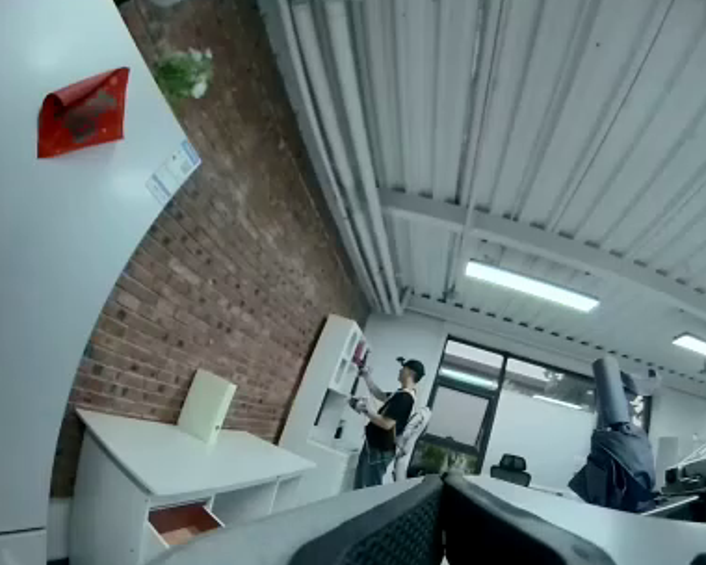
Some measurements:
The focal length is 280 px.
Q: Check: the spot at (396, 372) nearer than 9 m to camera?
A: yes
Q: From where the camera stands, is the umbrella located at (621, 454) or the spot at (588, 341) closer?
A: the umbrella located at (621, 454)
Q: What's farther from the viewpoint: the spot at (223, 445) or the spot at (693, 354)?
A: the spot at (693, 354)
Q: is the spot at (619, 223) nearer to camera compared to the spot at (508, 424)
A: yes
